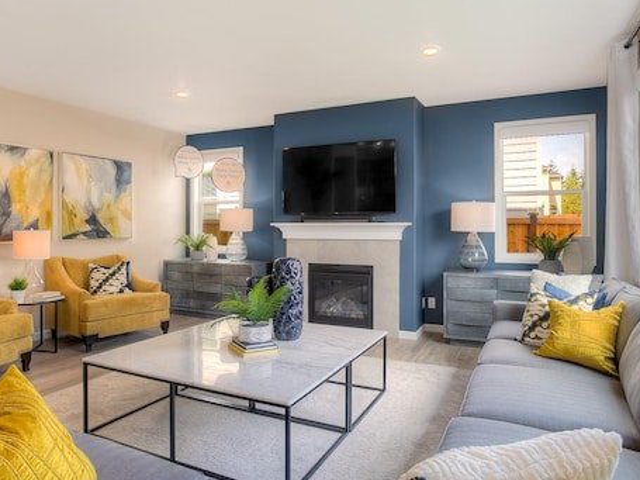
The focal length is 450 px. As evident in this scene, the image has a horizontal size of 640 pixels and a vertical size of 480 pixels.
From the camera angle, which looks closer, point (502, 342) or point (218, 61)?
point (502, 342)

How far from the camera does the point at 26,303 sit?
3866 mm

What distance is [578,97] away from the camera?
439cm

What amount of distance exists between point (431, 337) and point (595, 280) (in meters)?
1.65

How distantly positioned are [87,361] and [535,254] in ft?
13.5

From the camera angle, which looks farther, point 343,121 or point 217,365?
point 343,121

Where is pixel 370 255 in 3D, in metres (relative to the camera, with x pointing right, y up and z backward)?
(0.53, -0.16, -4.83)

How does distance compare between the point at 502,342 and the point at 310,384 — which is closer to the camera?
the point at 310,384

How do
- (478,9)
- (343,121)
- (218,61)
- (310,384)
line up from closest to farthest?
1. (310,384)
2. (478,9)
3. (218,61)
4. (343,121)

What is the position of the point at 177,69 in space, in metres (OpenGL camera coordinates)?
(-1.19, 1.43, -3.67)

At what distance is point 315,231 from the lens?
5077mm

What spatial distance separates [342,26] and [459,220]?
7.63 feet

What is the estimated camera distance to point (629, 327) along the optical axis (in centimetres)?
219

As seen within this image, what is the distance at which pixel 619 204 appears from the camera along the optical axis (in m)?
3.19

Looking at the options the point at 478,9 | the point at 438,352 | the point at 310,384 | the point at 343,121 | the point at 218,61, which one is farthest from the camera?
the point at 343,121

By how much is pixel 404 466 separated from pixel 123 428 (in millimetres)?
1545

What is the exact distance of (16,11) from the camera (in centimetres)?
261

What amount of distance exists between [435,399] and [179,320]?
3.49 metres

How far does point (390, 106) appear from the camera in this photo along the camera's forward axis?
469 centimetres

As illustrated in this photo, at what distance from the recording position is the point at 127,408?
2.82 meters

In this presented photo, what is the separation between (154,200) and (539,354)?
495 cm

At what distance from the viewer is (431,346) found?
14.3 ft

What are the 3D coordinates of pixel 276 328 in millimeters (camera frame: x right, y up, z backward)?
(-265, -526, -2714)
